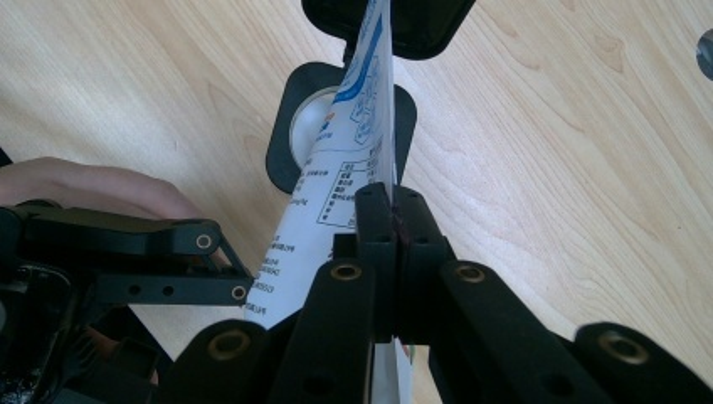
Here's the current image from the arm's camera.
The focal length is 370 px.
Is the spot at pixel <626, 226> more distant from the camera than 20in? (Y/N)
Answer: N
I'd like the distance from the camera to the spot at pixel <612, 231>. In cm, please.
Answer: Roughly 30.6cm.
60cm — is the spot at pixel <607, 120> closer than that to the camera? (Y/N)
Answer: Y
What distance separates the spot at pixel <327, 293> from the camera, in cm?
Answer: Roughly 6.6cm.
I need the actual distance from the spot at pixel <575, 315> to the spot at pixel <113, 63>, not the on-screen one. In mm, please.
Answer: About 406mm apart.
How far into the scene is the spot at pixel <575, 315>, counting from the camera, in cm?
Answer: Roughly 29.9cm from the viewpoint.
